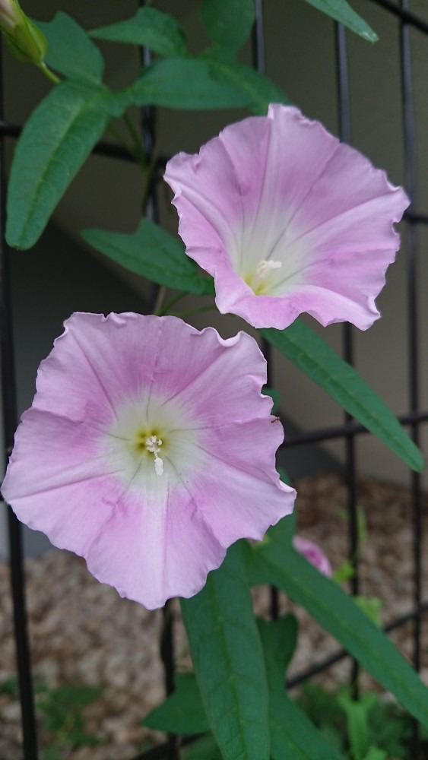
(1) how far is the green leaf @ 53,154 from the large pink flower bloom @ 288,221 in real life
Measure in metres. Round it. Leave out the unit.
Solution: 0.05
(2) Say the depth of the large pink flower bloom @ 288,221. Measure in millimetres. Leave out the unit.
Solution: 198
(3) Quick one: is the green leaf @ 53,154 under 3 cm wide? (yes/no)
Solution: yes
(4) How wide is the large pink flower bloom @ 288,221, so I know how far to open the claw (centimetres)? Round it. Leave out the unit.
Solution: 5
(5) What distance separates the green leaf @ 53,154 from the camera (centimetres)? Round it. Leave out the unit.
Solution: 20
